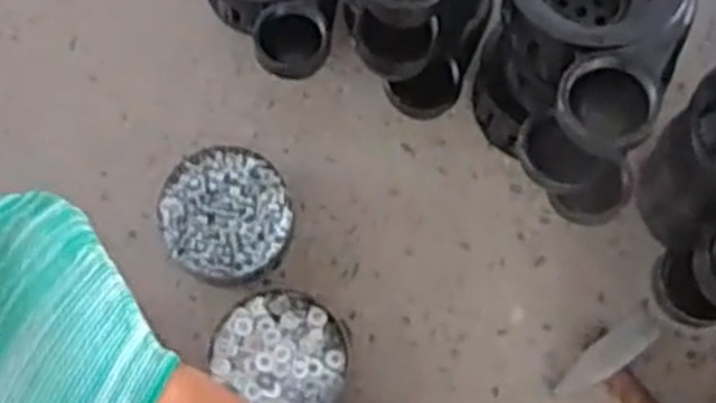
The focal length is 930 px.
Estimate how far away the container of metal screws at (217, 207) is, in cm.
93.9
